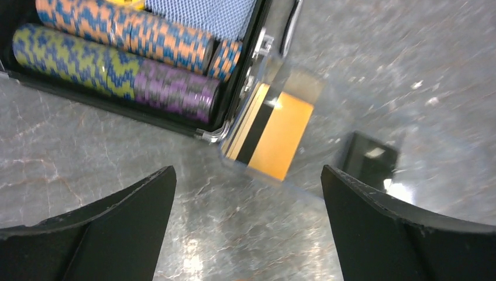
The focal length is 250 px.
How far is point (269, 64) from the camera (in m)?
0.254
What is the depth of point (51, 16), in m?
0.220
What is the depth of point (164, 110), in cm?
21.9
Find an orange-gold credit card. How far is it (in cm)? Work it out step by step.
Pixel: (264, 140)
Edges: (251, 167), (283, 92)
Size in the image = sqrt((283 - 251)^2 + (167 - 92)^2) = 82 px
Actual size: about 8.1 cm
Depth = focal length * actual size / size in the image = 250 * 8.1 / 82 = 24.7 cm
